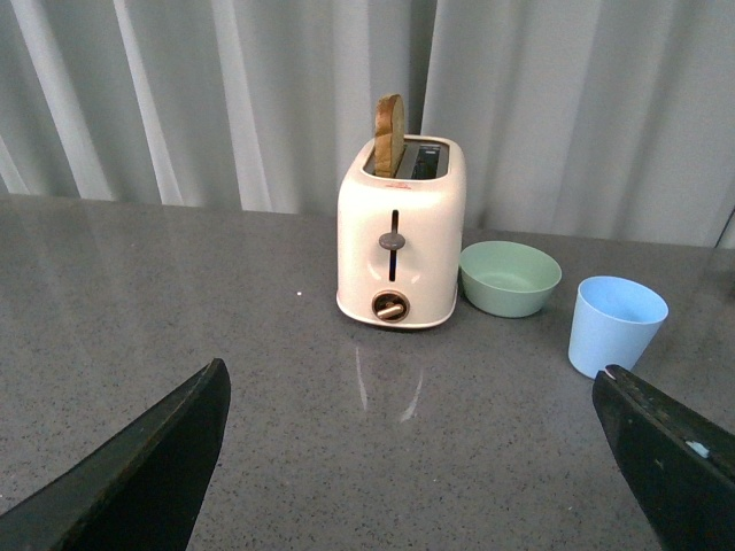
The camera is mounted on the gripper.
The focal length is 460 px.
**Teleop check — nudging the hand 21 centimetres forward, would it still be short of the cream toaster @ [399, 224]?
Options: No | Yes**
Yes

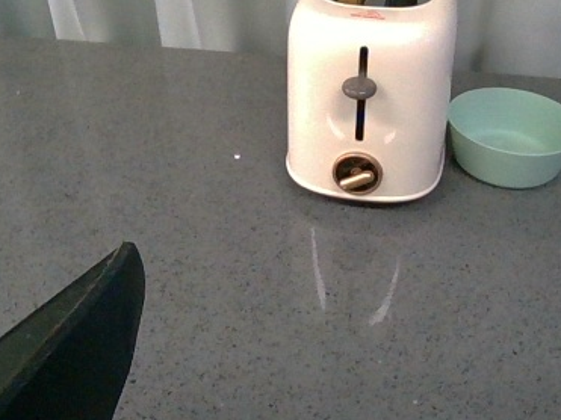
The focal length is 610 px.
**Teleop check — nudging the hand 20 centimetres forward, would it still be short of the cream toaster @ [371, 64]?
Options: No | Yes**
Yes

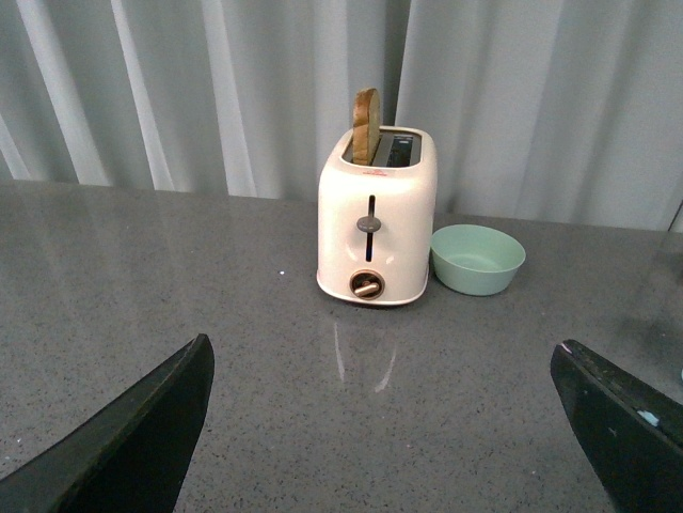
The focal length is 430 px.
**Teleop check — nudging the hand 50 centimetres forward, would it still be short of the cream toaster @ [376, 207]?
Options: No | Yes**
No

